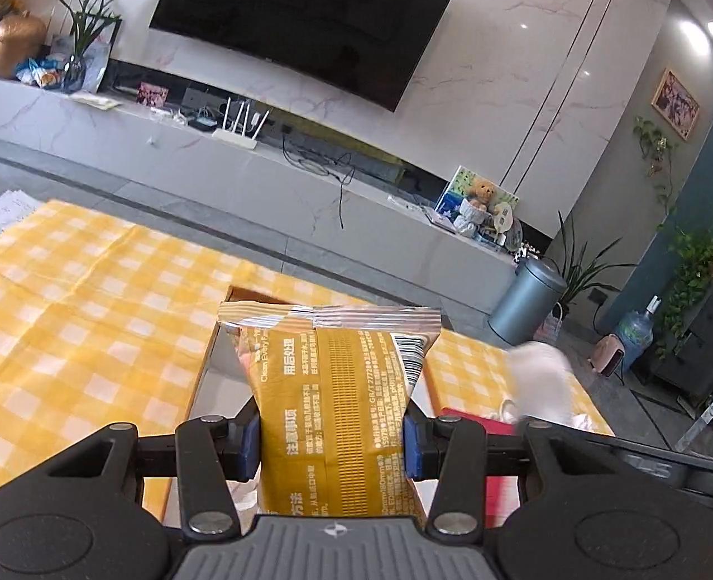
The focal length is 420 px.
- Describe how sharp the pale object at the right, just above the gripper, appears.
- It is blurry and its details are hard to make out.
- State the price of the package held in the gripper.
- Can't tell from the photo.
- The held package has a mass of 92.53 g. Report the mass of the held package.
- 92.53 g
- Camera-to-wood-rimmed tray seen at (205, 371) range in m?
- 0.40 meters or so.
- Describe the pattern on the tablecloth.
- It has a yellow and white checked pattern.
